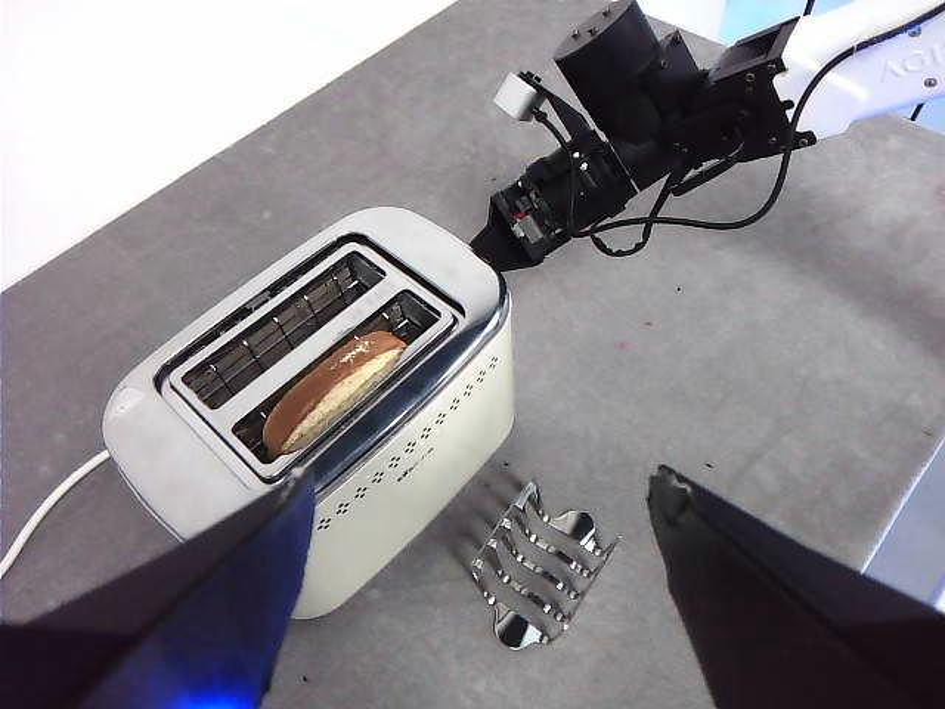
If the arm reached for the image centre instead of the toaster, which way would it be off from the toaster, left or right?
right

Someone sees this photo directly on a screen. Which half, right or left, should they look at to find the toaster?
left

